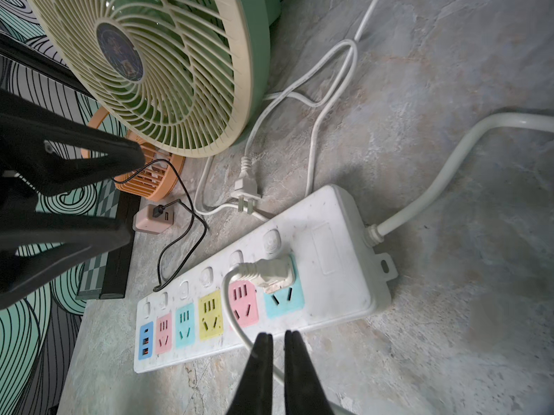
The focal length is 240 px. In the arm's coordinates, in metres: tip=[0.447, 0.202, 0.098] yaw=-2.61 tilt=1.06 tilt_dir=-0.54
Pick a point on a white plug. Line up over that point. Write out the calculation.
White plug: at (244, 192)
Spot straight below the gripper: (363, 333)
Gap right in the image: about -0.100 m
Gap up in the image: about 0.122 m
Image right, in the arm's axes = (cos(yaw), sin(yaw)) = (cos(-2.61), sin(-2.61)) = (-0.862, -0.507)
Image up, in the arm's axes = (-sin(yaw), cos(yaw)) = (0.507, -0.862)
Move = gap right * image right + gap up * image up = -0.100 * (-0.862, -0.507) + 0.122 * (0.507, -0.862) = (0.148, -0.054) m
Target = tip + move = (0.447, 0.202) + (0.148, -0.054) = (0.595, 0.148) m
Distance to move = sqrt(0.148^2 + (-0.054)^2) = 0.158 m
Lined up already (within 0.02 m)? 0.158 >= 0.02, so no
